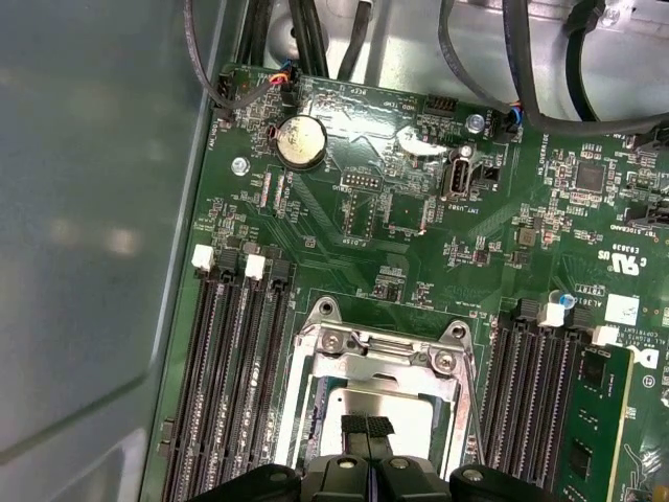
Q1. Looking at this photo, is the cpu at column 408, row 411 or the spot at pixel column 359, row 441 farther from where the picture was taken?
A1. My answer is the cpu at column 408, row 411.

